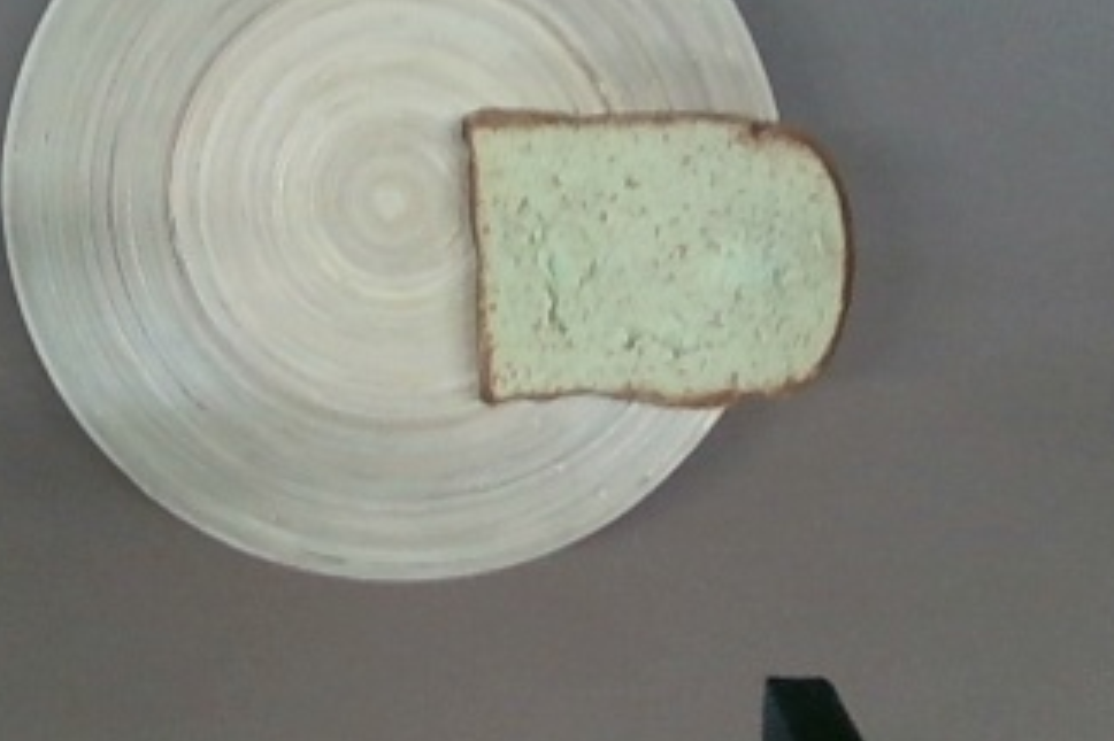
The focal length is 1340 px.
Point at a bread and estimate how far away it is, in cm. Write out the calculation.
Location: (660, 249)
Edge pixels: (478, 256), (851, 263)
Size in the image = sqrt((851 - 478)**2 + (263 - 256)**2) = 373 px
Actual size ~ 13.9 cm
Depth = focal length * actual size / size in the image = 1340 * 13.9 / 373 = 49.9 cm
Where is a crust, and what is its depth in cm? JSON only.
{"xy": [484, 118], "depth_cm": 52.2}
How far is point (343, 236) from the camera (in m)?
0.543
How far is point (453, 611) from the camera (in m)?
0.576
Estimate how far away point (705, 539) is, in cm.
56.7
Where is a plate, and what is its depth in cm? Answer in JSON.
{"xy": [260, 60], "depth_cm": 52.9}
